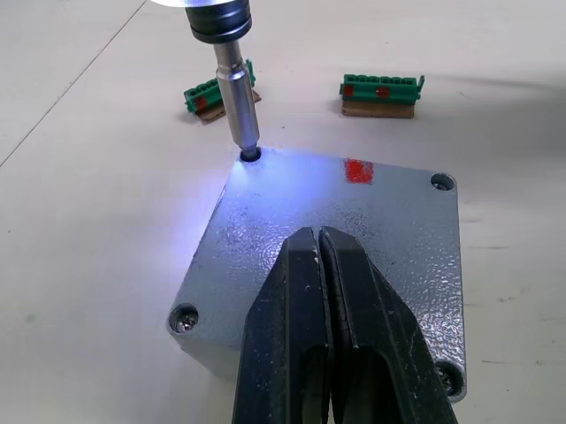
**Question:** I need the depth offset of the spot at (375, 124) relative to the spot at (498, 285), please.
(A) 3.0 centimeters
(B) 6.4 centimeters
(C) 1.4 centimeters
**Answer:** (B) 6.4 centimeters

**Question:** the spot at (324, 235) or the spot at (394, 331) nearer to camera
(A) the spot at (394, 331)
(B) the spot at (324, 235)
**Answer:** (A) the spot at (394, 331)

**Question:** If I'm looking through this camera, how far away is the spot at (199, 401)?
(A) 6.8 centimeters
(B) 20.9 centimeters
(C) 11.9 centimeters
(D) 36.6 centimeters
**Answer:** (C) 11.9 centimeters

**Question:** What's the camera depth reading for the spot at (243, 121)?
(A) 16.4 centimeters
(B) 11.0 centimeters
**Answer:** (B) 11.0 centimeters

**Question:** Has the spot at (317, 206) got more than 5 centimeters of space between it and the camera?
(A) No
(B) Yes
**Answer:** (B) Yes

**Question:** Tell me the distance between the spot at (243, 121) and the spot at (199, 401).
(A) 49.5 centimeters
(B) 28.6 centimeters
(C) 16.6 centimeters
(D) 9.6 centimeters
**Answer:** (D) 9.6 centimeters

